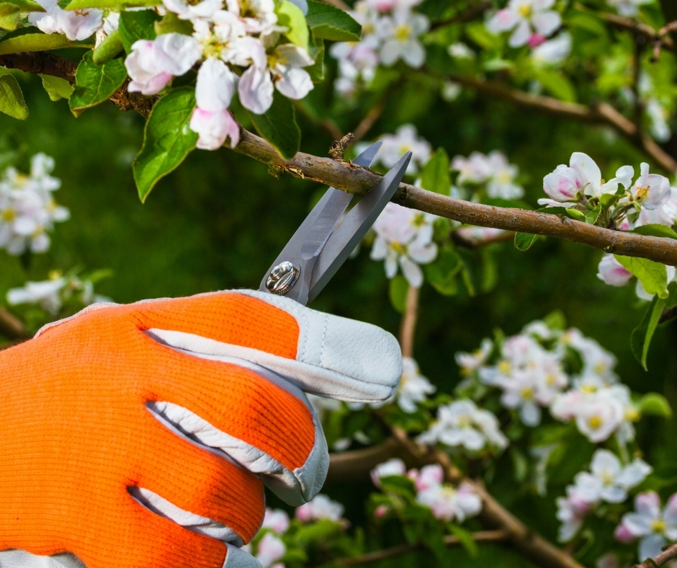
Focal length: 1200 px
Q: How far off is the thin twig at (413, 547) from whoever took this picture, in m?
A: ~0.631 m
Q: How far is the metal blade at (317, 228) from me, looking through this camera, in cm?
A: ~40.7 cm
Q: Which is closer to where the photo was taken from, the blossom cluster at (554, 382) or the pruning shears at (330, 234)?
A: the pruning shears
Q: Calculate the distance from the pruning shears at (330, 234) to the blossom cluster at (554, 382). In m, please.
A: ~0.303 m
